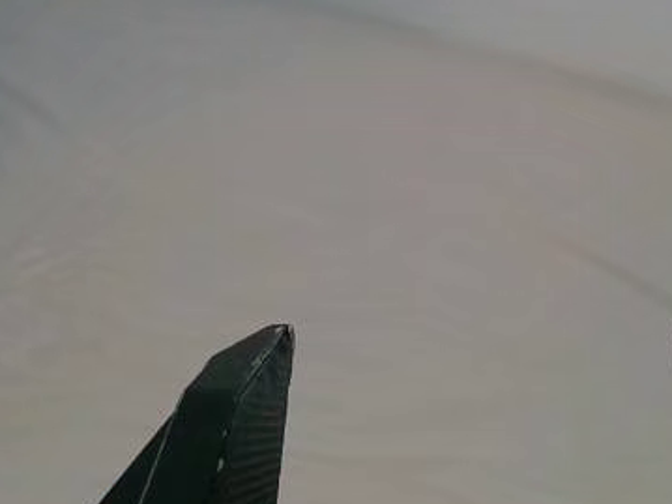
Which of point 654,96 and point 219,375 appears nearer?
point 219,375

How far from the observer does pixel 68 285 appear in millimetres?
503

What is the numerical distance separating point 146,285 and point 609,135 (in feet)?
1.57

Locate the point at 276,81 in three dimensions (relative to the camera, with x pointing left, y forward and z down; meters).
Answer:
(0.058, 0.758, -0.167)

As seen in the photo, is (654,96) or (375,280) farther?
(654,96)

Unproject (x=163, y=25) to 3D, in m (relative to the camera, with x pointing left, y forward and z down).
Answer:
(0.176, 0.807, -0.234)

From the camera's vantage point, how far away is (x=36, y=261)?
20.33 inches

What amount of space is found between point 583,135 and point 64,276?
0.49 metres

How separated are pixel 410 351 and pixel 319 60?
0.39 m

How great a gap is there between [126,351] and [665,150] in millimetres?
552

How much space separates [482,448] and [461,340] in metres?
0.08

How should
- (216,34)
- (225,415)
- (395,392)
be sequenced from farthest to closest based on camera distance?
(216,34) > (395,392) > (225,415)

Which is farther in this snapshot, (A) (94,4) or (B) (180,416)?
(A) (94,4)

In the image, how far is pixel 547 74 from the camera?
0.79 m

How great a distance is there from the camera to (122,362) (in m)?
0.46

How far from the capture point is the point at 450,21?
827 mm

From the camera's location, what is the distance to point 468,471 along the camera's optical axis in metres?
0.43

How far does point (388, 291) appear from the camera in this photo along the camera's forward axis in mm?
532

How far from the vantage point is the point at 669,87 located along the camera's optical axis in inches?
31.75

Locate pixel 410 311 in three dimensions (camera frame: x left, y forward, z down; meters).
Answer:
(-0.052, 0.520, 0.041)

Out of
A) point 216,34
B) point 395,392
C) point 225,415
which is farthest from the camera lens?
point 216,34

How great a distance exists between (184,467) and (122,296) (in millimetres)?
436

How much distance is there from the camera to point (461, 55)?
79.9 centimetres
